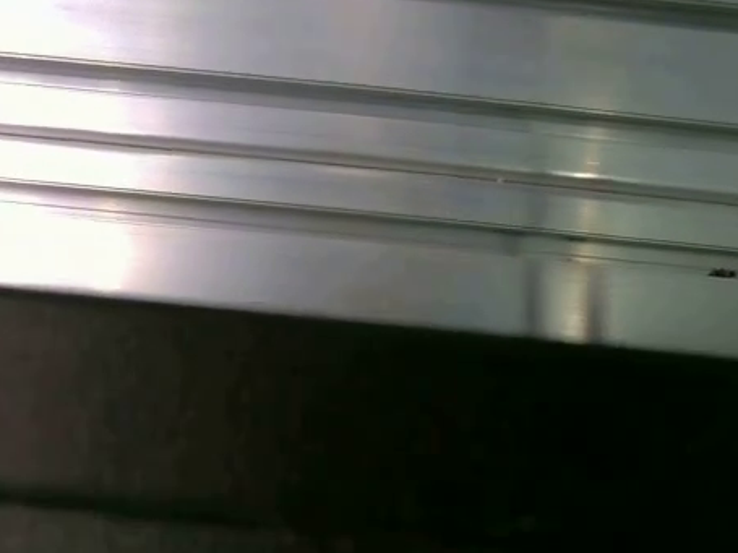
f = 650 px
* **3D dist the surface at (308, 130) to the ribbed table at (354, 122):** 1.5 cm
* **the ribbed table at (354, 122) range from camera:** 21.1 cm
* **depth to the surface at (390, 211):** 20.9 cm
* **distance the surface at (284, 253) to the surface at (172, 213):** 3.9 cm
